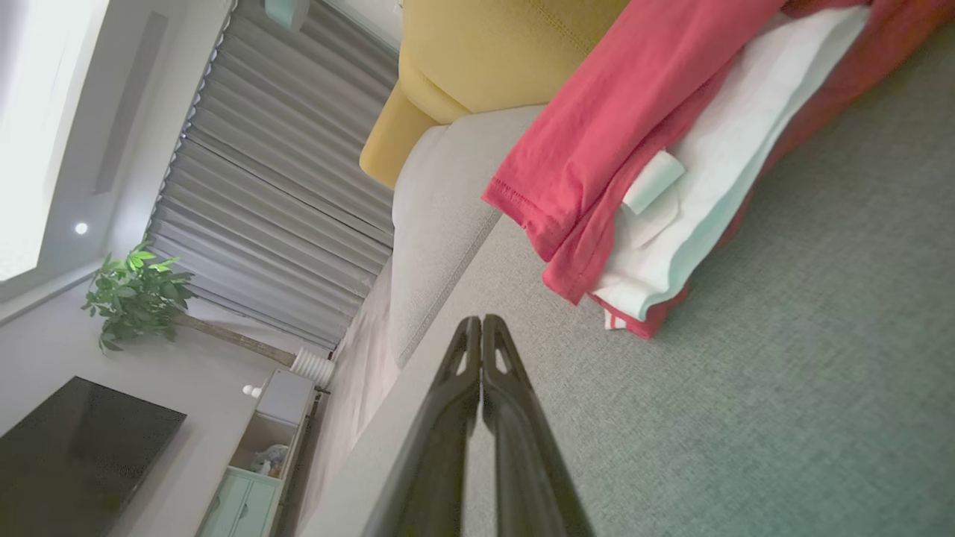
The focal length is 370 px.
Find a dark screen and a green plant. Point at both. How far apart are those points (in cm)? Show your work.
Dark screen: pixel (74, 446), depth ≈ 191.1 cm
Green plant: pixel (133, 291), depth ≈ 260.1 cm
Offset across the image ≈ 91.6 cm
Depth offset = 260.1 - 191.1 = 69.0 cm
Straight-line distance = √(offset across the image² + depth offset²) = √(91.6² + 69.0²) = 114.7 cm
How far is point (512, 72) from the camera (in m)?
0.666
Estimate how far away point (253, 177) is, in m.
3.255
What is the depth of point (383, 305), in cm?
282.8
